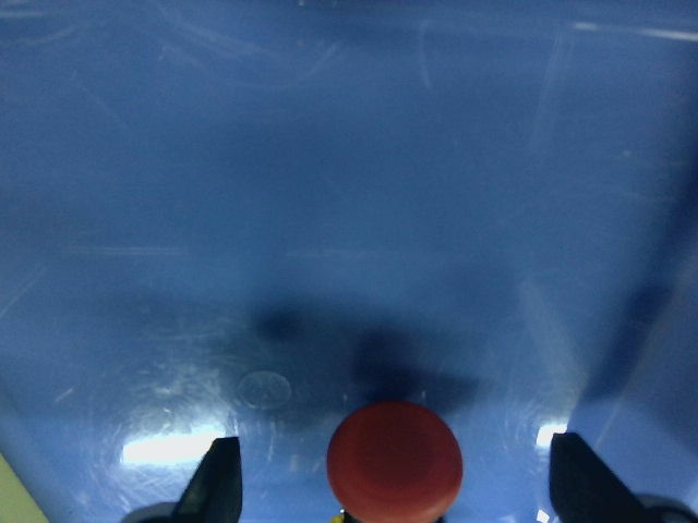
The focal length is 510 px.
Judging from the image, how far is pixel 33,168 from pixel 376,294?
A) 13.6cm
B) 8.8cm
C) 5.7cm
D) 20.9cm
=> B) 8.8cm
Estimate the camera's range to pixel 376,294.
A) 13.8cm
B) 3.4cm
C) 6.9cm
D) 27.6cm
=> A) 13.8cm
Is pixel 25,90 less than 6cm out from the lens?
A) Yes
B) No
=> B) No
